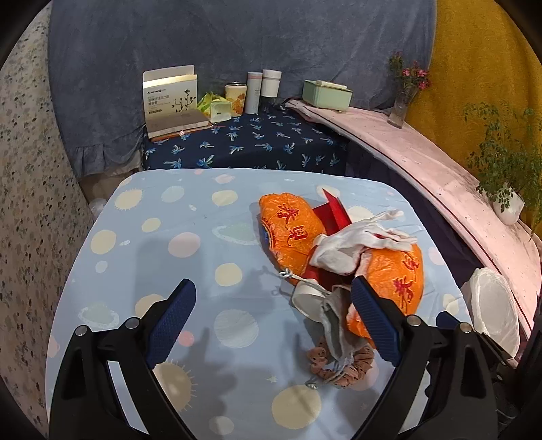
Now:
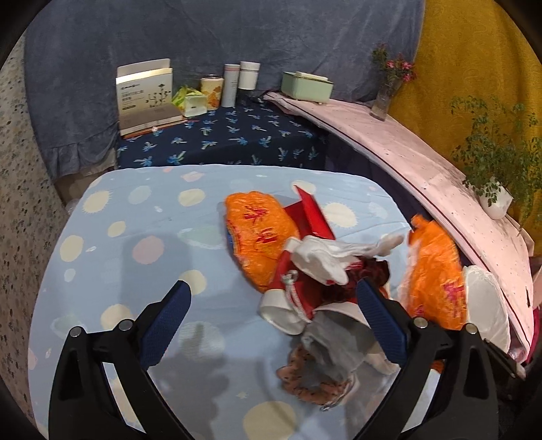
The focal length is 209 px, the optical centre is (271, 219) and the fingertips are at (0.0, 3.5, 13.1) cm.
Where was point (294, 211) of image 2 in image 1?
[321, 211]
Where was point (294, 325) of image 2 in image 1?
[321, 314]
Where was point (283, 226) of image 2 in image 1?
[312, 225]
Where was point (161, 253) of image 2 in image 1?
[198, 247]
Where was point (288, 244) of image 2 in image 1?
[318, 241]
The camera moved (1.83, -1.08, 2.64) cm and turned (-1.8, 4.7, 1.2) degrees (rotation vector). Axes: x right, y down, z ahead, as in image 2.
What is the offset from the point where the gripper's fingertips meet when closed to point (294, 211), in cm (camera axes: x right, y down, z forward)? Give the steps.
In image 1: (321, 211)
Lens distortion: small
Without the rotation = (321, 211) rotated by (1.8, -4.7, -1.2) degrees = (303, 204)
Disparity in x = 303 - 294 = 9 px, too small to triangulate
Depth: about 31.7 cm
Right of the camera = (x - centre x) * depth / focal length = (294 - 271) * 31.7 / 209 = 3.5 cm
Down from the camera = (y - centre y) * depth / focal length = (211 - 219) * 31.7 / 209 = -1.2 cm
Offset = (right, down, depth) - fingertips = (3.5, -1.2, 31.7) - (0.0, 3.5, 13.1) = (3.5, -4.7, 18.6) cm
If I closed now, would that point be between the fingertips? no
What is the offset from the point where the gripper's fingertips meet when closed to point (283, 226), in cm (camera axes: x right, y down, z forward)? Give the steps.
In image 1: (312, 225)
Lens distortion: too large to triangulate
Depth: about 26.4 cm
Right of the camera = (x - centre x) * depth / focal length = (283 - 271) * 26.4 / 209 = 1.5 cm
Down from the camera = (y - centre y) * depth / focal length = (226 - 219) * 26.4 / 209 = 0.9 cm
Offset = (right, down, depth) - fingertips = (1.5, 0.9, 26.4) - (0.0, 3.5, 13.1) = (1.5, -2.6, 13.3) cm
If I closed now, would that point be between the fingertips? no
